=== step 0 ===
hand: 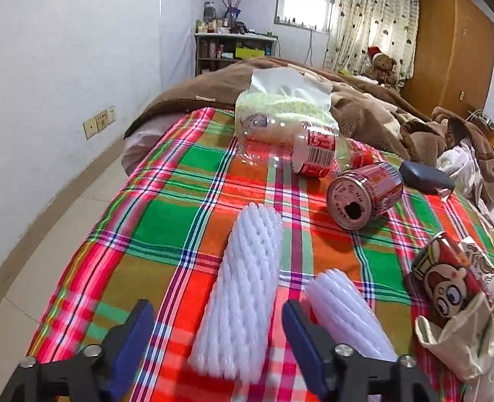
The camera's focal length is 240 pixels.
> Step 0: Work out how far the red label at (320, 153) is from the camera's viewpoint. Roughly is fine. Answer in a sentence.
It's 9 in away.
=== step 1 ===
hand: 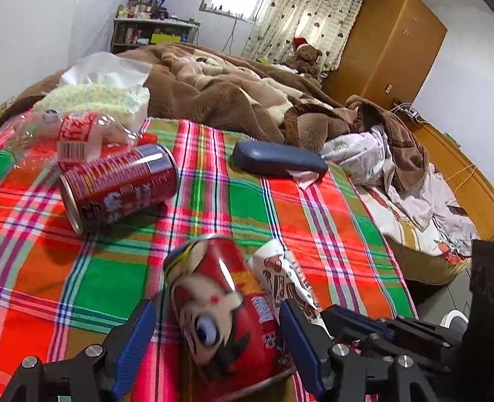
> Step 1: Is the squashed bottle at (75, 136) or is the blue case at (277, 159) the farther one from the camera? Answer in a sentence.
The more distant is the blue case.
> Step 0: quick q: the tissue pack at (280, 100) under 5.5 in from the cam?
No.
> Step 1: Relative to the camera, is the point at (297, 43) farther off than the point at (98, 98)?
Yes.
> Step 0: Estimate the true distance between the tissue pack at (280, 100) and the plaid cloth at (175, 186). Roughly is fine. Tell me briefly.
Around 7 in.
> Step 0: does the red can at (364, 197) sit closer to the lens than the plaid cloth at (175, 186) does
Yes.
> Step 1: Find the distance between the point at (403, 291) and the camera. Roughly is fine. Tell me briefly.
Somewhere near 9 in.
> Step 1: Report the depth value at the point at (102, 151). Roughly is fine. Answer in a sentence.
The depth is 7 in.
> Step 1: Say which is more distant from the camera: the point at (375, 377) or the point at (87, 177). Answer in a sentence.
The point at (87, 177) is further.
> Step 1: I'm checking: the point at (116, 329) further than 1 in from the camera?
Yes.
